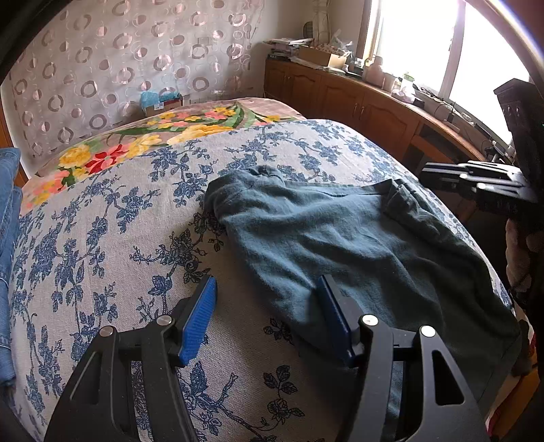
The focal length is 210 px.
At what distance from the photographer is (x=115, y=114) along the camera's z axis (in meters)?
1.15

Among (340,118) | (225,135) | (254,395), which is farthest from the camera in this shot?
(340,118)

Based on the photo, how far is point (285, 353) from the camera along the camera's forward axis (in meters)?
0.10

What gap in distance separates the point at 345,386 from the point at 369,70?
5.488 feet

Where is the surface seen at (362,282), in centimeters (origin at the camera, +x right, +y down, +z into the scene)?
(5.9, 3.3, 11.6)

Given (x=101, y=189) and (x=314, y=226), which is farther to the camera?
(x=101, y=189)

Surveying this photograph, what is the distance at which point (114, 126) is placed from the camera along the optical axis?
1211mm

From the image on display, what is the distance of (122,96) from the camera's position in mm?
1088

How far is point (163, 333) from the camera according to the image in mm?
64

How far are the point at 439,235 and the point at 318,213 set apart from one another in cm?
11.4

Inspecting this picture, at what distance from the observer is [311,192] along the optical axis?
16.0 centimetres

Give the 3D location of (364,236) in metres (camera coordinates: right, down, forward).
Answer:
(0.070, 0.006, 0.139)

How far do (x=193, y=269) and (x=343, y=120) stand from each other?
143.0 centimetres

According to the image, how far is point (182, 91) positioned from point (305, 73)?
98.1cm

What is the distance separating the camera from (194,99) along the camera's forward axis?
1.43 meters

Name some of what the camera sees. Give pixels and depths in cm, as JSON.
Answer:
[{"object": "floral bedspread", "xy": [112, 221], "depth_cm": 14.6}]

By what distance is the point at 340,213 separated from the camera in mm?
147

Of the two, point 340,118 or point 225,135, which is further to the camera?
point 340,118
